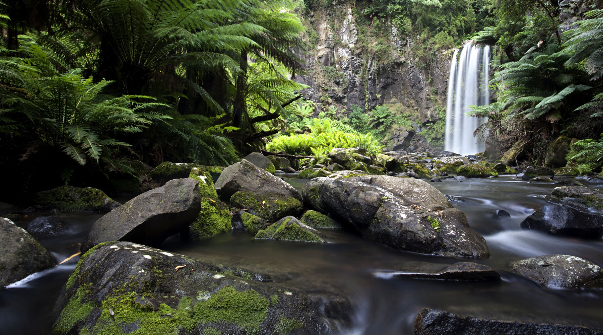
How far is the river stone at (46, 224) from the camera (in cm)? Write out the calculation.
Opposite edges: (26, 225), (67, 226)
Physical span ≈ 33.3 cm
Span in pixels = √((67 - 26)² + (226 - 225)²) = 41 px
Focal length ≈ 280 px
Distance = focal length × physical span / span in pixels = 280 × 33.3 / 41 = 227.4 cm
